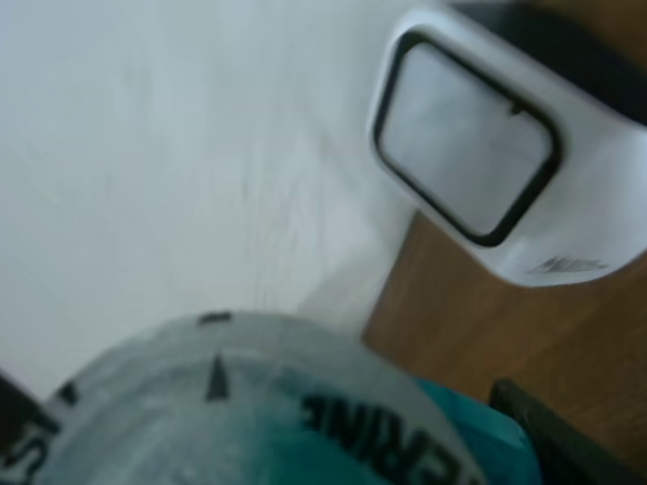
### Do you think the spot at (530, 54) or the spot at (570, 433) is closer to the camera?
It looks like the spot at (570, 433) is nearer.

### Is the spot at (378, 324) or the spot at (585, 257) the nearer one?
The spot at (585, 257) is closest.

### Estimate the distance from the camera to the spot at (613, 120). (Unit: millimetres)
140 mm.

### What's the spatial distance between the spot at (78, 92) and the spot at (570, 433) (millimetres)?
Roughly 232 mm.

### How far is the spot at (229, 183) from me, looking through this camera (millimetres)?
That's 293 mm.

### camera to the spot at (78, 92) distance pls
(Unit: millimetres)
Approximately 206 mm.

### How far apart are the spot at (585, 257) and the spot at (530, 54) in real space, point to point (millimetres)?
92 mm or so.

